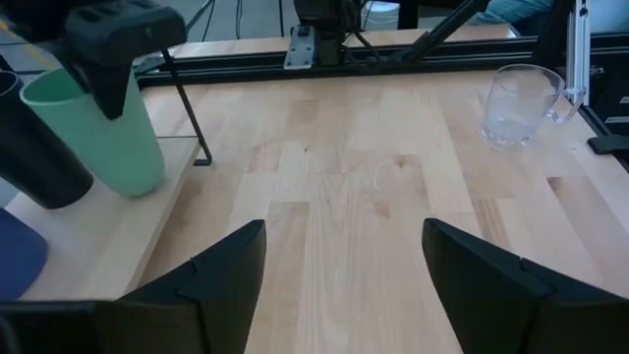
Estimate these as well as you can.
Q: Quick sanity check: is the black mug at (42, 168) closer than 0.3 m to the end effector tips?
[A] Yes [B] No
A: [B]
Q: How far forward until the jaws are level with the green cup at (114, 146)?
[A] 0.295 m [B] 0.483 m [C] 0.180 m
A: [C]
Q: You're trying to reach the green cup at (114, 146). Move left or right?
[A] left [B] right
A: [A]
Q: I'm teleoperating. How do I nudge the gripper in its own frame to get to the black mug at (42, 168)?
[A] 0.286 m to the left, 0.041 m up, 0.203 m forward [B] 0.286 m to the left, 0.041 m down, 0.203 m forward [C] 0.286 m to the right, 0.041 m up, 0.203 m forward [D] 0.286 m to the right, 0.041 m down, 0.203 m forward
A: [B]
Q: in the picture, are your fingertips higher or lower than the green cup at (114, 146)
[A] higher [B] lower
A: [B]
